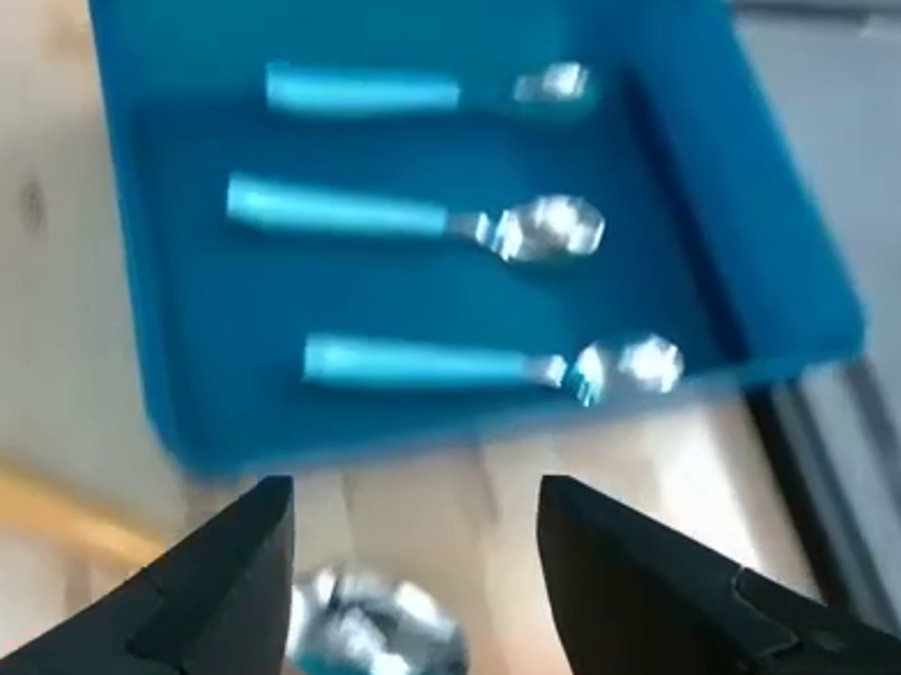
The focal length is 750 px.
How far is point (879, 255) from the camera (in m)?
1.579
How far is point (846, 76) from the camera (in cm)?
175.2
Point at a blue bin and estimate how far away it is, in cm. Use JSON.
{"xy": [713, 274], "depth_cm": 32.8}
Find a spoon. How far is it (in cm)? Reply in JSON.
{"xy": [543, 230], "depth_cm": 31.4}
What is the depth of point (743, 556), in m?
0.298
